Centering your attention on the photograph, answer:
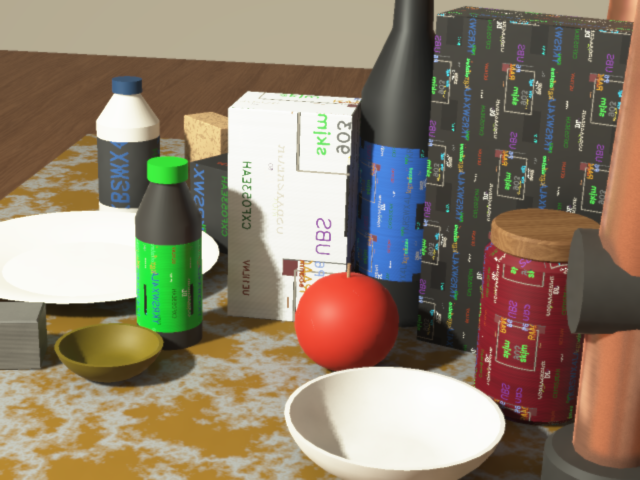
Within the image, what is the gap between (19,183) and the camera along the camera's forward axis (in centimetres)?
350.0

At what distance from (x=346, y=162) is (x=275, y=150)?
0.185ft

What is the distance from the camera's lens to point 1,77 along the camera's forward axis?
501.8 centimetres

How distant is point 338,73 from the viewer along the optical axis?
5338 millimetres

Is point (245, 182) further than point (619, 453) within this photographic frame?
Yes

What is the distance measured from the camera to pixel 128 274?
3.372 feet

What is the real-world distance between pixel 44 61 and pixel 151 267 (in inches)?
187.40

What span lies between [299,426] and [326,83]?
14.594 ft

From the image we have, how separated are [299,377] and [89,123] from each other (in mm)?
3552

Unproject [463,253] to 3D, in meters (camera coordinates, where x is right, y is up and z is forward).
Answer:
(0.109, -0.010, 0.879)

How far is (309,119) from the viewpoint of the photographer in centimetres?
89.0

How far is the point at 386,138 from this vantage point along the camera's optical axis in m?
0.897

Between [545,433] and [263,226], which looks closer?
[545,433]

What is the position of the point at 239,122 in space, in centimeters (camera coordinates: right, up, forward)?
(-6.3, 9.2, 90.0)

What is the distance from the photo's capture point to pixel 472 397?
0.759 m

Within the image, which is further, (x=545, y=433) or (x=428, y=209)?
(x=428, y=209)

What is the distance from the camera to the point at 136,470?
71.7 cm
